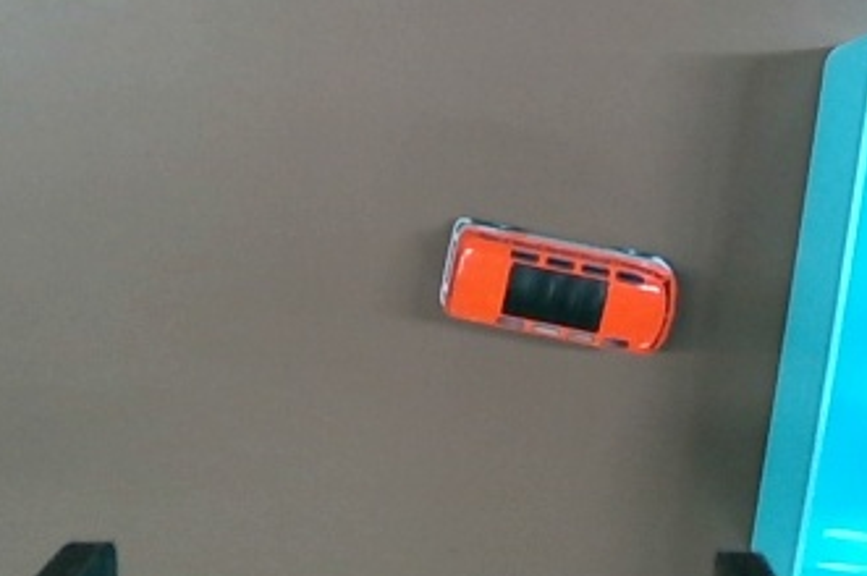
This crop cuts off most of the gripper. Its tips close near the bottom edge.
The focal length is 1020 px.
the bus @ column 556, row 284 distance to camera	511mm
fingertip plane to the blue box @ column 792, row 352	373mm
the bus @ column 556, row 284 side relative to gripper (left/right)	right
the blue box @ column 792, row 352 horizontal side vs hand	right
